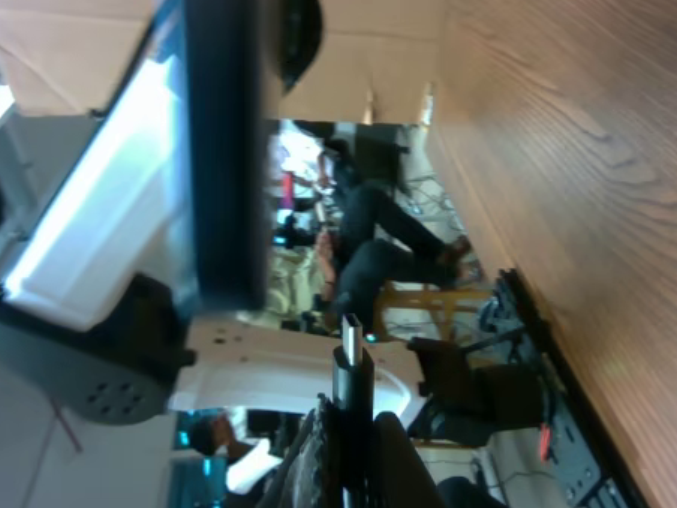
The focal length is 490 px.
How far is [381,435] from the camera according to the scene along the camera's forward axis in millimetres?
80

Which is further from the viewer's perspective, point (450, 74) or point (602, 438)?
point (450, 74)

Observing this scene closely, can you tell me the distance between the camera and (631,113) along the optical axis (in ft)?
1.202

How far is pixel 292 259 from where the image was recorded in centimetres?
259.3

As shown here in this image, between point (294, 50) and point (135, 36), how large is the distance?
0.610 m

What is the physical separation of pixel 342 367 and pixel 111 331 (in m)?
0.285

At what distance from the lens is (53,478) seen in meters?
4.455

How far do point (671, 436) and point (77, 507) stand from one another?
5232mm

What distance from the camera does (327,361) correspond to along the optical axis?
1.282 feet

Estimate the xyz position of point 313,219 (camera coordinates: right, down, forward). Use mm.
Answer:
(-152, -220, 3137)

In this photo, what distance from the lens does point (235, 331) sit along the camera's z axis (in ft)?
1.266

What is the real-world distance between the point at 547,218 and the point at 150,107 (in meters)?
0.392

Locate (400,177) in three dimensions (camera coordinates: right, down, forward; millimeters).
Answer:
(437, -530, 3366)

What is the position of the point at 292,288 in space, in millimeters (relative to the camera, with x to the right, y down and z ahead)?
(-218, 168, 2390)

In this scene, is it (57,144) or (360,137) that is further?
(57,144)

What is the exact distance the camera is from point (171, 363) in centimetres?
34.7

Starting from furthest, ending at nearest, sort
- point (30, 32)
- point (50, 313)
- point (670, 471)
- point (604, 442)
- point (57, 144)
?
point (57, 144) → point (30, 32) → point (604, 442) → point (670, 471) → point (50, 313)

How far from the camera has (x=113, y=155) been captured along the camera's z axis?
26.9 cm

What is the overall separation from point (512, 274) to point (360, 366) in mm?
511

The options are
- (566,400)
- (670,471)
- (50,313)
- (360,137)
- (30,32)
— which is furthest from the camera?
(360,137)

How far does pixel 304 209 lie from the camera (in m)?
3.273

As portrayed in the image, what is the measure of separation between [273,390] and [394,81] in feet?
2.133

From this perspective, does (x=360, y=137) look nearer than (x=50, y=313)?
No
